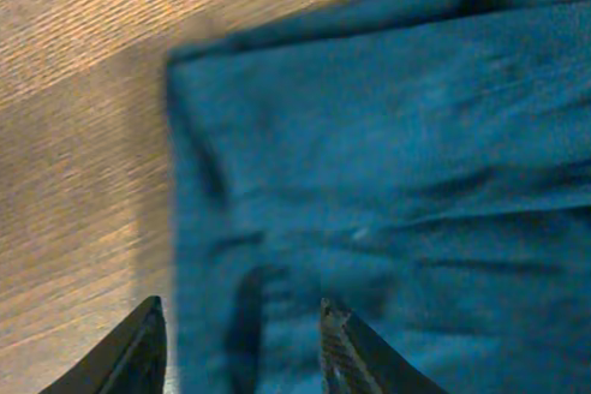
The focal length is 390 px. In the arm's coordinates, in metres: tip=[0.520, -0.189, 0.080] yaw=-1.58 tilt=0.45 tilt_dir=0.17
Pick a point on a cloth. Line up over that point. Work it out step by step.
Cloth: pixel (400, 123)
Spot straight below the gripper: (258, 249)
Gap right in the image ≈ 0.062 m
Gap up in the image ≈ 0.057 m
Image right, in the arm's axes = (cos(yaw), sin(yaw)) = (cos(-1.58), sin(-1.58)) = (-0.009, -1.000)
Image up, in the arm's axes = (-sin(yaw), cos(yaw)) = (1.000, -0.009)
Move = gap right · image right + gap up · image up = 0.062 · (-0.009, -1.000) + 0.057 · (1.000, -0.009) = (0.056, -0.063) m
New position = tip + move = (0.520, -0.189) + (0.056, -0.063) = (0.576, -0.252) m
Length of the move = √(0.056² + (-0.063)²) = 0.084 m
Lined up before the move (within 0.02 m)? 0.084 ≥ 0.02, so no
